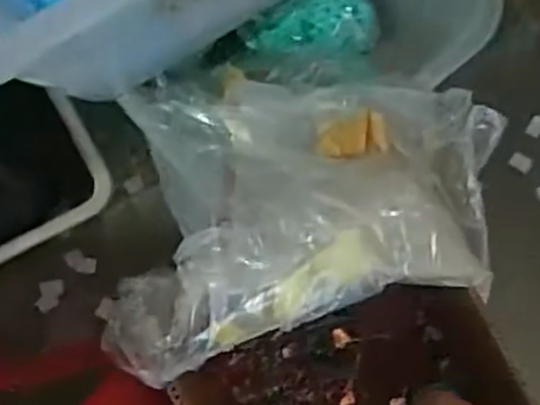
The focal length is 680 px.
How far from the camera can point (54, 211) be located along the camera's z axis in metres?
0.723

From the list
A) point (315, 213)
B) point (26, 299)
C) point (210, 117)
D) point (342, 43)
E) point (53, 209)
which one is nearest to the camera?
point (315, 213)

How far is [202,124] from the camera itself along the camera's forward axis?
0.650 meters

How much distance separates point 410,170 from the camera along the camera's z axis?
600mm

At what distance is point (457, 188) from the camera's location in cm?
62.9

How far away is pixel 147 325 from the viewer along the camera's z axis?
56.7cm

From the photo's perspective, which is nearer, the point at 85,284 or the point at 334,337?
the point at 334,337

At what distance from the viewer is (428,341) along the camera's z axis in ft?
2.792

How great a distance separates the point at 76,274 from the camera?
0.949 metres

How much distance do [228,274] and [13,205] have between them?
25.4 centimetres

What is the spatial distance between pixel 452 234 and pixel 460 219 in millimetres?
53

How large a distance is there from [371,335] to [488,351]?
0.781 ft

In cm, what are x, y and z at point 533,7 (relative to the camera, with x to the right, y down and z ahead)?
(40.1, -29.6, 102.3)

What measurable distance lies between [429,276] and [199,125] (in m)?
0.257

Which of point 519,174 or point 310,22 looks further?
point 519,174

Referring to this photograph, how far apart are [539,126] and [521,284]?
24.0 cm

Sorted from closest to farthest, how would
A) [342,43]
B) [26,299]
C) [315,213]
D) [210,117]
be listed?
1. [315,213]
2. [210,117]
3. [342,43]
4. [26,299]

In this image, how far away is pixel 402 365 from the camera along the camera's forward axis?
834 millimetres

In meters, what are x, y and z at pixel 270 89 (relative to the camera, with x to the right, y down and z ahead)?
(0.001, -0.098, 0.592)

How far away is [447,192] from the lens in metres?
0.632

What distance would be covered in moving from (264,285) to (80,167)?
26.6 cm

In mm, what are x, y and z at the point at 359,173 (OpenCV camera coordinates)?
(79, -25, 593)

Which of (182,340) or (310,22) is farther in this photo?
(310,22)
